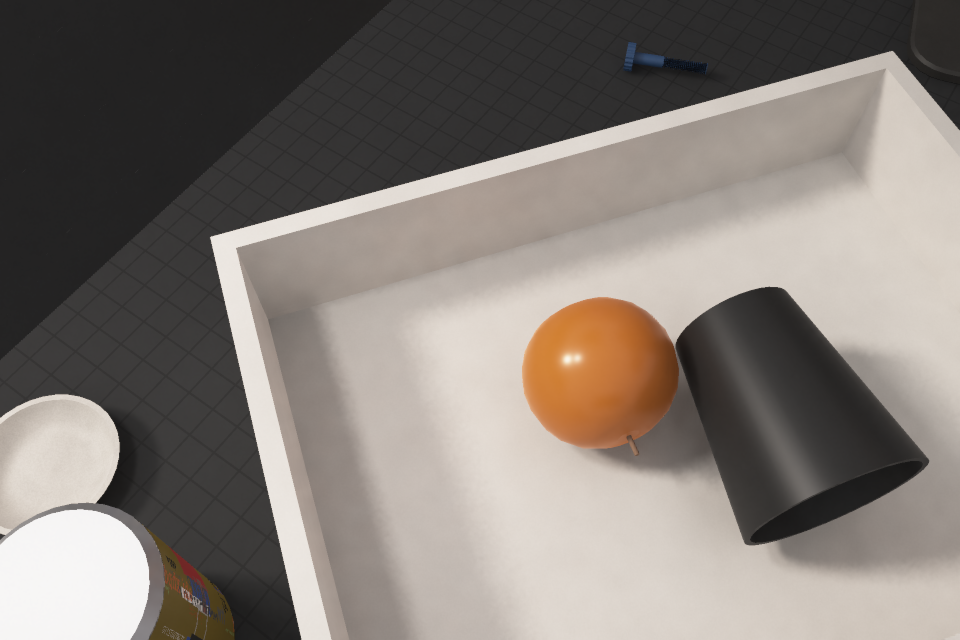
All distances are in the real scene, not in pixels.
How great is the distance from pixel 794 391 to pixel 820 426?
0.76 inches

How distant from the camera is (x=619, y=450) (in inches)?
17.72

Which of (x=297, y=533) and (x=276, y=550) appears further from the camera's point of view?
(x=276, y=550)

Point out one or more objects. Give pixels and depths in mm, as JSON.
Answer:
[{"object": "bowl", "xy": [54, 456], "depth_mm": 450}, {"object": "bolt", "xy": [659, 61], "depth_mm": 582}]

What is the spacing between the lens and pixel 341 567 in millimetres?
421

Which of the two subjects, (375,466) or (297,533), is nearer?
(297,533)

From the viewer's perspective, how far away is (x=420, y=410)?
46.3 cm

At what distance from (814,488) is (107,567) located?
0.921ft

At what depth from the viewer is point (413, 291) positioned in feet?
1.64

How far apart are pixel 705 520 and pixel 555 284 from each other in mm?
158

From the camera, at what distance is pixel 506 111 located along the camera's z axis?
22.69 inches

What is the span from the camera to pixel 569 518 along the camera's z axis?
1.417 feet

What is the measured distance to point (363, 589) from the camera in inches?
16.35

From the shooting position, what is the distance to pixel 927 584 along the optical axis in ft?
1.36

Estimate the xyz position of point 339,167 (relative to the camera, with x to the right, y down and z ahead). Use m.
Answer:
(-0.091, -0.099, 0.553)

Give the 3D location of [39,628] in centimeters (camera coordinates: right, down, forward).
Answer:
(-15.8, 11.0, 30.5)

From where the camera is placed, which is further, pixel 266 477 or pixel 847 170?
pixel 847 170

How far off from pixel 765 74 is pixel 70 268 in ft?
2.25
